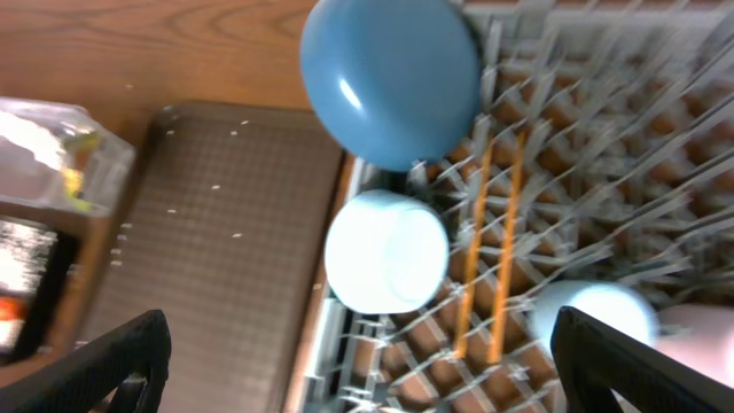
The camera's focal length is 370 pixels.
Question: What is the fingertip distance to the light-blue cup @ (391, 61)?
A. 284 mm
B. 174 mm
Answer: A.

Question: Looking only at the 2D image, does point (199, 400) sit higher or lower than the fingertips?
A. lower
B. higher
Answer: A.

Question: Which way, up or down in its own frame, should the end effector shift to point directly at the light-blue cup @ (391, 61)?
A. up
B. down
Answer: A.

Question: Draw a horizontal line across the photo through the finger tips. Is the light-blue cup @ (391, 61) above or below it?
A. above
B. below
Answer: A.

